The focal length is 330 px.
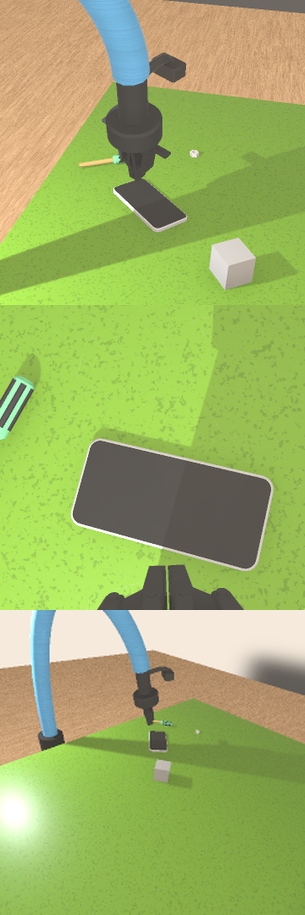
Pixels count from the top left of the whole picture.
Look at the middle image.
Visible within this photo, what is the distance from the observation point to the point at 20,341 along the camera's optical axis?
0.297 meters

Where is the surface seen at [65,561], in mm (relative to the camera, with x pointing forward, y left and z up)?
(265, 68, -83)

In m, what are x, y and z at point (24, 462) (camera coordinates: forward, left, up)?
(0.281, 0.107, -0.004)

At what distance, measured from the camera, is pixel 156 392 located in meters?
0.271

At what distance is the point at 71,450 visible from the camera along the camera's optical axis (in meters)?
0.276

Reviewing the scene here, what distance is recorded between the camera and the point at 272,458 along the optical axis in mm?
250

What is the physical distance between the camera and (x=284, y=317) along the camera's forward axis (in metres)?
0.263

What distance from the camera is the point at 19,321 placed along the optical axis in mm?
299

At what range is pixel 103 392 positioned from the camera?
27.8 cm

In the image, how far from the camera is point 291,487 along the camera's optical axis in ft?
0.804

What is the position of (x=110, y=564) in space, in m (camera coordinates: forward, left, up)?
(0.259, 0.032, -0.083)

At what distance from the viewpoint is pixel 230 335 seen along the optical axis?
10.54 inches
